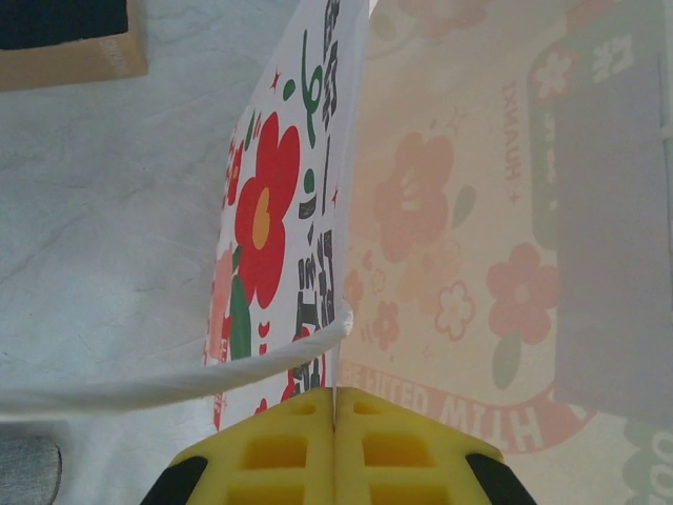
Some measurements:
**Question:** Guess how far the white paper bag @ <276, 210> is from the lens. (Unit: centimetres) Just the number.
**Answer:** 16.1

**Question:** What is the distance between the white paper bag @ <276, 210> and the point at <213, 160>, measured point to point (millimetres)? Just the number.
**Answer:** 238

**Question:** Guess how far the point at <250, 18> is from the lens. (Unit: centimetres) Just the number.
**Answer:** 40.0

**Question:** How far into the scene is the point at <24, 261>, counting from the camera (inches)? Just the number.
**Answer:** 13.1

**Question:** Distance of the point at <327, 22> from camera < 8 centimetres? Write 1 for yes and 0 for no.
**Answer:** 0

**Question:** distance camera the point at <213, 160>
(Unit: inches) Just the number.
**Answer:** 14.7

